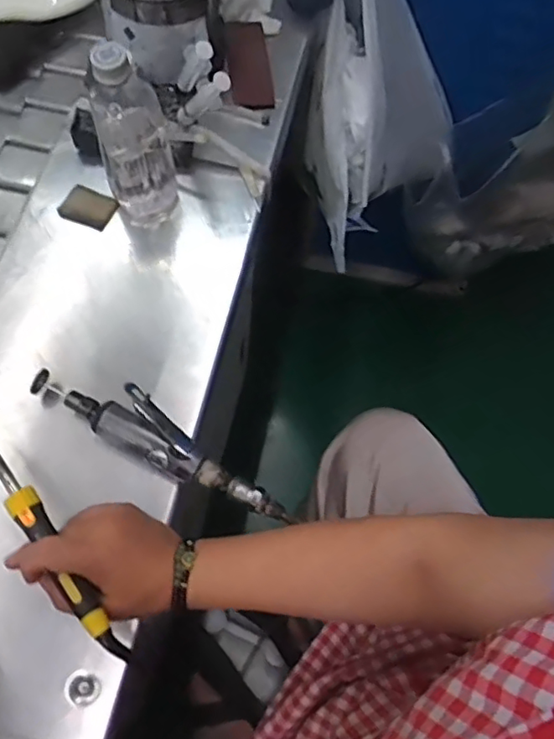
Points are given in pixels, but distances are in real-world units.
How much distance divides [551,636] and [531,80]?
3.416ft

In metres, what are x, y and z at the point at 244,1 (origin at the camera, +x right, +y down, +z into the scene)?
(-0.042, -0.474, 0.758)

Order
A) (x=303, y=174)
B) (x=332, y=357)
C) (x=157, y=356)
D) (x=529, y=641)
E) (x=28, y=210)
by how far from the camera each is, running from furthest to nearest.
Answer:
(x=332, y=357) → (x=303, y=174) → (x=28, y=210) → (x=157, y=356) → (x=529, y=641)

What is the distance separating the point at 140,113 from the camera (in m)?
0.55

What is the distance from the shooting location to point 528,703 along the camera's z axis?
26.7 centimetres

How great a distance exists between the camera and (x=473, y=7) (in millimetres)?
1084

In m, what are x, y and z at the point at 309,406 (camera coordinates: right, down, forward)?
(0.078, 0.089, 1.417)

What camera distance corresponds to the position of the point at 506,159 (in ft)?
3.56

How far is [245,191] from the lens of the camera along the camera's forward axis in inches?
26.28

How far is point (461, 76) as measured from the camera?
1177mm

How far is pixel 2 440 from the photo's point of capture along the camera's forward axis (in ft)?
1.80

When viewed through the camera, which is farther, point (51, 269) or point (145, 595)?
point (51, 269)

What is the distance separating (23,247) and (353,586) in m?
0.47

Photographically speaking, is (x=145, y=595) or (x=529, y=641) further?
(x=145, y=595)

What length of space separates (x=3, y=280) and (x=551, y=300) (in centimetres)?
118.0

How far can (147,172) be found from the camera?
1.929 ft

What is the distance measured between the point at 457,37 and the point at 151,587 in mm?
1162

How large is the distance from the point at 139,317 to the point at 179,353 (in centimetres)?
6.0

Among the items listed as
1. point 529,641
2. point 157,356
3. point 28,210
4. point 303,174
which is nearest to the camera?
point 529,641

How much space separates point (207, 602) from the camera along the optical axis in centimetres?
44.9

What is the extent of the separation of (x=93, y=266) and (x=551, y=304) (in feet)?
3.66

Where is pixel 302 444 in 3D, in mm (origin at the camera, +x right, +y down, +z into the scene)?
(59, 177, 1383)
